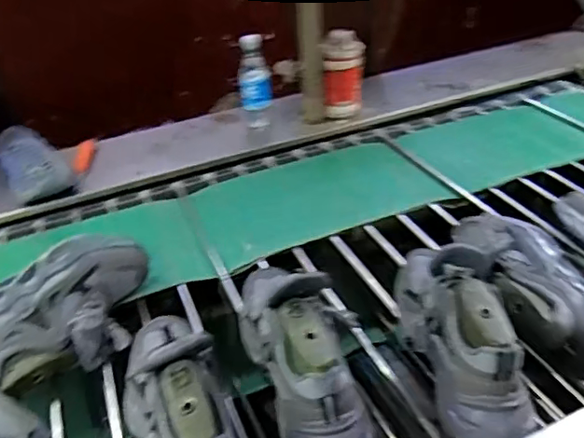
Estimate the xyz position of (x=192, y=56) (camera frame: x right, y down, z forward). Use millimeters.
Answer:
(-449, -735, 2611)

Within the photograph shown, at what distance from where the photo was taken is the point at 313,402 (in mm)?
622

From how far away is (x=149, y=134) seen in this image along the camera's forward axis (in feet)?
4.439

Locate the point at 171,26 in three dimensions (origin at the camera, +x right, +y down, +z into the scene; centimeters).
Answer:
(-53.1, -84.7, 254.4)

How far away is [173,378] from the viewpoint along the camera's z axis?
607 mm

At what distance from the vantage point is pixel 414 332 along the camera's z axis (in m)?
0.781

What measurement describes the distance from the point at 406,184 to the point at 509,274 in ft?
1.282

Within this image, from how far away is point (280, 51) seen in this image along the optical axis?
2659 mm

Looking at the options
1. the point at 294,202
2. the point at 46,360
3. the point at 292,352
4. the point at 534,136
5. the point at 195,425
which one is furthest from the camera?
the point at 534,136

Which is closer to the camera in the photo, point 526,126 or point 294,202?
point 294,202

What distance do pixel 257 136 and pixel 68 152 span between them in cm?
42.2

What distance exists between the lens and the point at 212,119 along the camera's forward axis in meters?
1.385

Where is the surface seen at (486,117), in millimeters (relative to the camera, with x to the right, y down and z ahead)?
(474, -247, 1410)

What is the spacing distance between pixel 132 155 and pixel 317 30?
1.628ft

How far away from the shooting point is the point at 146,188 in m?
1.231

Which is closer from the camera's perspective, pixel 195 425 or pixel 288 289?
pixel 195 425

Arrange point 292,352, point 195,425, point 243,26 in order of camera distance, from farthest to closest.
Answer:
point 243,26, point 292,352, point 195,425

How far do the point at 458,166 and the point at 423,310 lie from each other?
0.686m

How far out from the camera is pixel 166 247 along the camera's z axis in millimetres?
1021

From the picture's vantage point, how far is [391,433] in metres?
1.034

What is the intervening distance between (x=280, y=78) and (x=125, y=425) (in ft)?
7.051

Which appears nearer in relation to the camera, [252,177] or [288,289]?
[288,289]

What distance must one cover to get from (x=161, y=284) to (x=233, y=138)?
530mm
